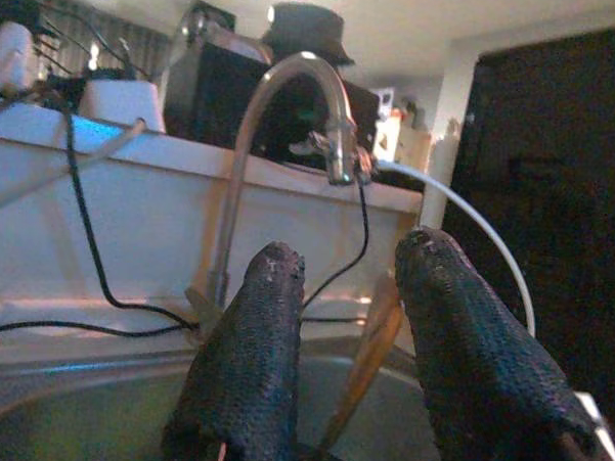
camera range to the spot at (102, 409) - 39.6 cm
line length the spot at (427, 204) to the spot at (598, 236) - 22.9 cm
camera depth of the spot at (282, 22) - 67.3 cm
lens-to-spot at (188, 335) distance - 50.0 cm
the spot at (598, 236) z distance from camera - 47.7 cm
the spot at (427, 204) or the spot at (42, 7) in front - the spot at (42, 7)
